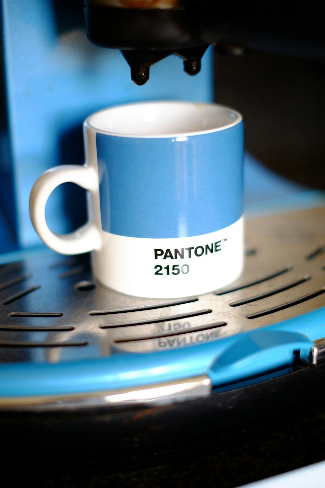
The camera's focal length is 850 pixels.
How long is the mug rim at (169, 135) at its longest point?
about 0.062 m
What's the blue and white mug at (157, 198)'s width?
about 0.077 m
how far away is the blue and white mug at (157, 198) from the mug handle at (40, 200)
about 0.044 m
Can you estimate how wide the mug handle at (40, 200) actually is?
about 0.027 m
